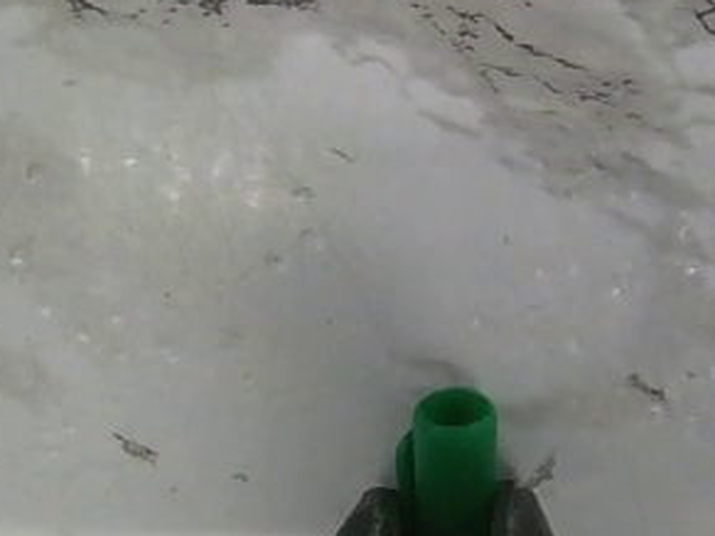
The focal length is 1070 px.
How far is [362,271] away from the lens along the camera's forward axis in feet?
0.44

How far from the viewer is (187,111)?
129 millimetres

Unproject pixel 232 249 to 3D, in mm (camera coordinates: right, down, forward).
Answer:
(-15, -2, 135)

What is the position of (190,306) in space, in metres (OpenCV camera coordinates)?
(-0.021, 0.005, 0.139)

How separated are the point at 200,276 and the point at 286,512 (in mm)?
37

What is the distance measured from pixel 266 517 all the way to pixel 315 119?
2.29 inches

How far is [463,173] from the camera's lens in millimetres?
128

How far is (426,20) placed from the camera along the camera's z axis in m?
0.12

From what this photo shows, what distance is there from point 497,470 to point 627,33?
6.1 centimetres

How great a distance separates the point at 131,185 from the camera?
0.13m

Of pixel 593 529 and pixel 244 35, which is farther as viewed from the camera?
pixel 593 529

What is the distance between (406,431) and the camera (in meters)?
0.14

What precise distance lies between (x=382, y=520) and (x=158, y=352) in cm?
3.7

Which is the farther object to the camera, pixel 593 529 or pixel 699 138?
pixel 593 529

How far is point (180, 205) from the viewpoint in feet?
0.44

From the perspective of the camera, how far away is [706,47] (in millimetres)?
119

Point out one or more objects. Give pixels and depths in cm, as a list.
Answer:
- green cap (453,451): 13.4 cm
